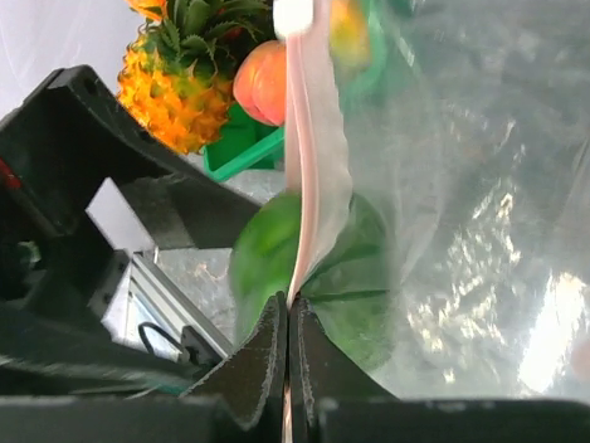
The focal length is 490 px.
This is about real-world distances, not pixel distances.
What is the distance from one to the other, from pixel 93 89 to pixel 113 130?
19mm

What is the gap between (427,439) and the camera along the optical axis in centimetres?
3.2

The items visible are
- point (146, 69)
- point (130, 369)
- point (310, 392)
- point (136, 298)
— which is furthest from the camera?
point (136, 298)

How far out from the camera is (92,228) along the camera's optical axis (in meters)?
0.236

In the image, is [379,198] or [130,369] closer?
[130,369]

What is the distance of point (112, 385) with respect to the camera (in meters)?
0.160

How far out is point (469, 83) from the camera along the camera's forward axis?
0.337 metres

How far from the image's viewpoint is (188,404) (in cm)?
3.4

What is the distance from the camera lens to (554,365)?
0.302 metres

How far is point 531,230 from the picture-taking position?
310mm

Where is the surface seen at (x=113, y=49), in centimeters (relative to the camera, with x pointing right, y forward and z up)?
(-25.5, 69.9, 24.2)

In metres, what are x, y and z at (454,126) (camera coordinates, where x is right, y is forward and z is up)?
(0.112, 0.347, 0.066)

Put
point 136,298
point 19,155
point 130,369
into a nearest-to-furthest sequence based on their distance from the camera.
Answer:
point 130,369 < point 19,155 < point 136,298

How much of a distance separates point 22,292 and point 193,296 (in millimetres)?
483

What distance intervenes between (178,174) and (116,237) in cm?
63.4

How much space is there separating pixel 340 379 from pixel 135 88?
388 millimetres

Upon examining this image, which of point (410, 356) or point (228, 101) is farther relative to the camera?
point (228, 101)

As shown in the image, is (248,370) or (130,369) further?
(130,369)

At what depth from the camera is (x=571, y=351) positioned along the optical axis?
29.4 centimetres

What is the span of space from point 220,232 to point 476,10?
23.4 centimetres

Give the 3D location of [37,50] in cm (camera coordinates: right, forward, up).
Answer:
(-33.5, 64.4, 22.1)

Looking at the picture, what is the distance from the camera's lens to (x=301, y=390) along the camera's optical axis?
0.263 ft

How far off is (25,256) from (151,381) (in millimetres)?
80
